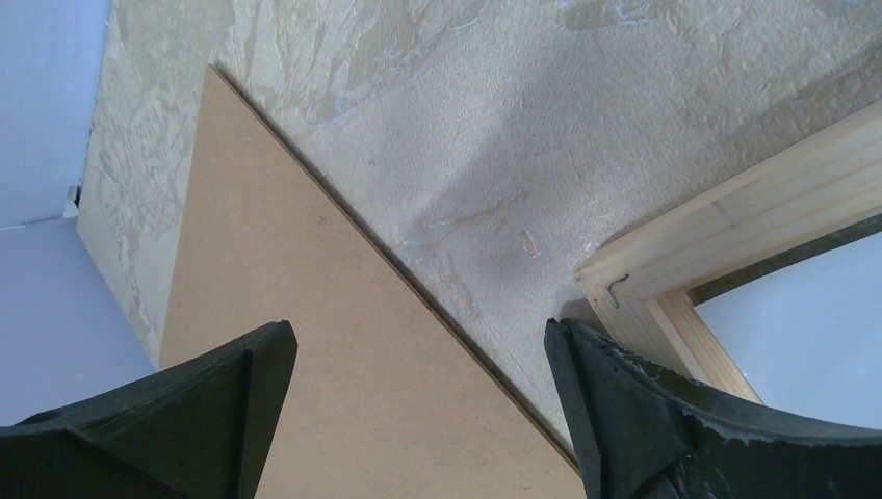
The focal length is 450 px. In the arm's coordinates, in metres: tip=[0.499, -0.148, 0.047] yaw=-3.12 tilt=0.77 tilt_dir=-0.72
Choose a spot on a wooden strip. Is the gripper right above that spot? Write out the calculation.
Wooden strip: pixel (806, 192)
Spot straight below the gripper: (473, 297)
Error right in the picture ≈ 0.089 m
Error up in the picture ≈ 0.055 m
Picture right, in the arm's axes = (cos(yaw), sin(yaw)) = (cos(-3.12), sin(-3.12)) = (-1.000, -0.022)
Picture up, in the arm's axes = (-sin(yaw), cos(yaw)) = (0.022, -1.000)
Move = error right × picture right + error up × picture up = 0.089 × (-1.000, -0.022) + 0.055 × (0.022, -1.000) = (-0.088, -0.057) m
New position = tip + move = (0.499, -0.148) + (-0.088, -0.057) = (0.411, -0.205) m
Distance to move = √((-0.088)² + (-0.057)²) = 0.105 m
Lined up (within 0.02 m)? 0.105 ≥ 0.02, so no
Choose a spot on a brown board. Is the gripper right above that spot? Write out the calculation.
Brown board: pixel (403, 425)
Spot straight below the gripper: (473, 297)
Error right in the picture ≈ -0.040 m
Error up in the picture ≈ -0.081 m
Picture right, in the arm's axes = (cos(yaw), sin(yaw)) = (cos(-3.12), sin(-3.12)) = (-1.000, -0.022)
Picture up, in the arm's axes = (-sin(yaw), cos(yaw)) = (0.022, -1.000)
Move = error right × picture right + error up × picture up = -0.040 × (-1.000, -0.022) + (-0.081) × (0.022, -1.000) = (0.038, 0.082) m
New position = tip + move = (0.499, -0.148) + (0.038, 0.082) = (0.537, -0.066) m
Distance to move = √(0.038² + 0.082²) = 0.090 m
Lined up (within 0.02 m)? 0.090 ≥ 0.02, so no
